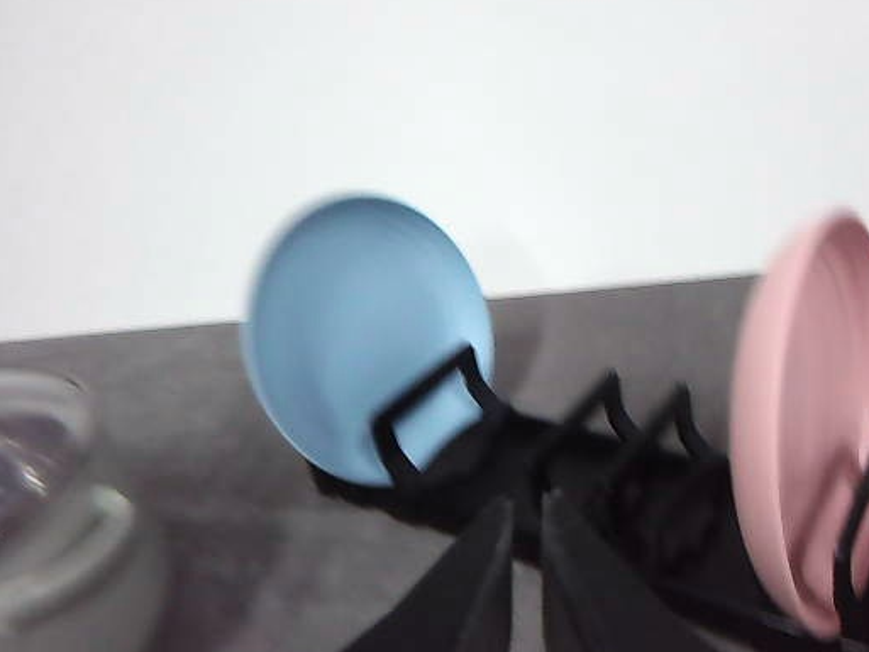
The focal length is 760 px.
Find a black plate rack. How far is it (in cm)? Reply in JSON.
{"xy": [654, 497], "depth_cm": 47.7}
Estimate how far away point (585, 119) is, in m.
0.71
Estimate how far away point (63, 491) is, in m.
0.36
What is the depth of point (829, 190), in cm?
71.1
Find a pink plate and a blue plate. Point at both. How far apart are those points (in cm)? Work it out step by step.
Pink plate: pixel (812, 378), depth ≈ 41.2 cm
Blue plate: pixel (365, 298), depth ≈ 53.9 cm
Gap across the image ≈ 27.1 cm
Depth gap = 53.9 − 41.2 = 12.7 cm
Distance = √(gap across the image² + depth gap²) = √(27.1² + 12.7²) = 29.9 cm
